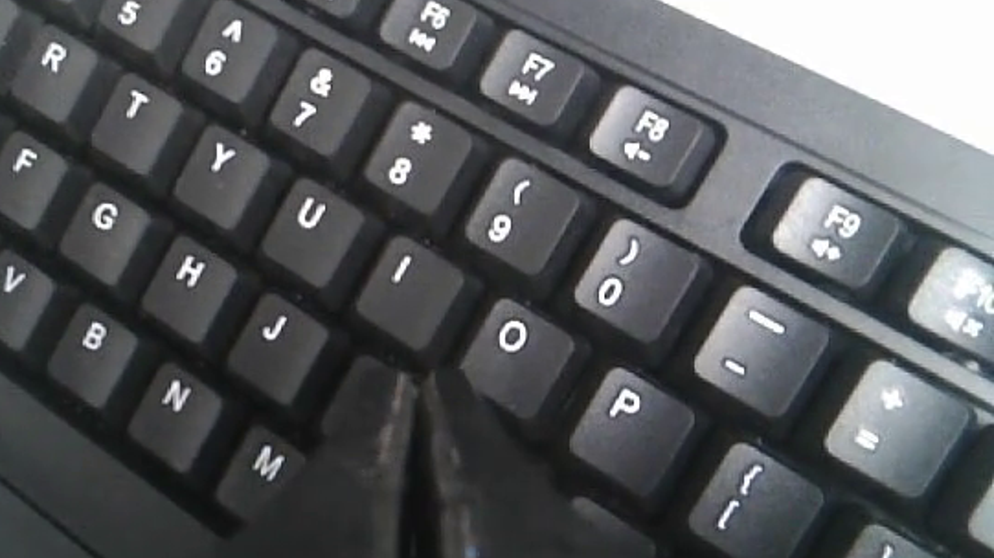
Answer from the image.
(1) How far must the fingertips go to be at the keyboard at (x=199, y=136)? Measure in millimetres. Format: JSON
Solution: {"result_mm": 72}
